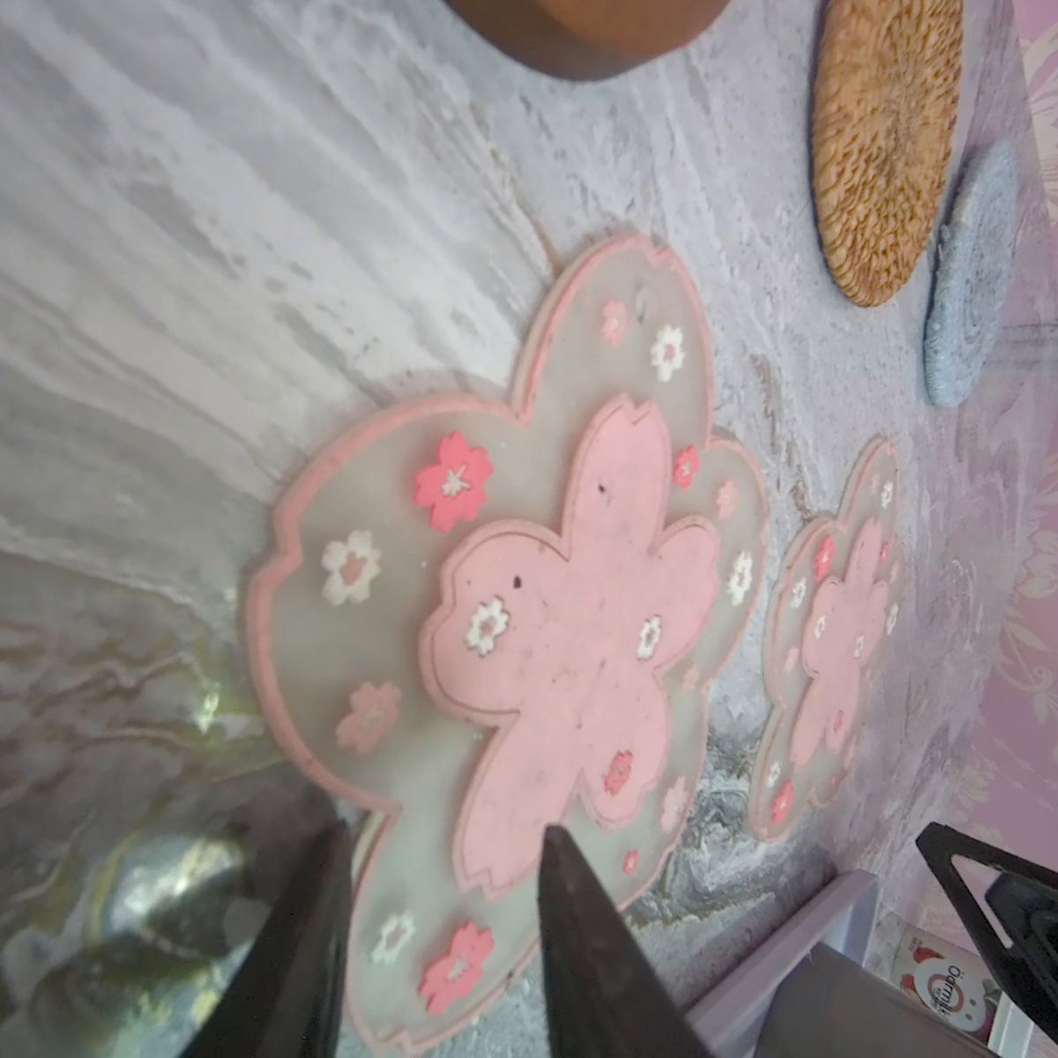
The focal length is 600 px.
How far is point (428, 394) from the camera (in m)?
0.093
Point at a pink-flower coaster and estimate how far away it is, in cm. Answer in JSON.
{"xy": [836, 604], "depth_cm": 22.9}
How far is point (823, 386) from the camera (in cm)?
19.4
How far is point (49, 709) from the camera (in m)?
0.067
